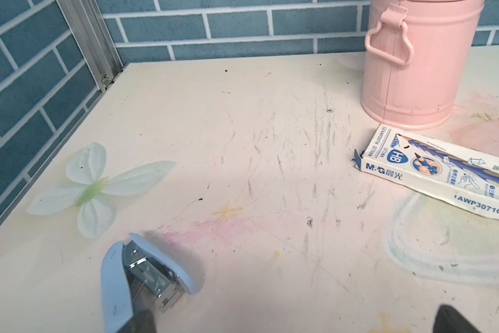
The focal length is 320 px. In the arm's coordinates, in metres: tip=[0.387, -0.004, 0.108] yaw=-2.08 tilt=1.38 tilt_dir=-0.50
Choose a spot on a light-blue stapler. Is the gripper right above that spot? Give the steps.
Light-blue stapler: pixel (138, 269)
Going straight down, the gripper lands: below the image
Gap right in the image ≈ -0.094 m
Gap up in the image ≈ 0.066 m
Image right, in the arm's axes = (cos(yaw), sin(yaw)) = (cos(-2.08), sin(-2.08)) = (-0.487, -0.873)
Image up, in the arm's axes = (-sin(yaw), cos(yaw)) = (0.873, -0.487)
Move = gap right * image right + gap up * image up = -0.094 * (-0.487, -0.873) + 0.066 * (0.873, -0.487) = (0.103, 0.050) m
Target = tip + move = (0.387, -0.004) + (0.103, 0.050) = (0.490, 0.046) m
Distance to move = sqrt(0.103^2 + 0.050^2) = 0.114 m
Lined up (within 0.02 m)? 0.114 >= 0.02, so no
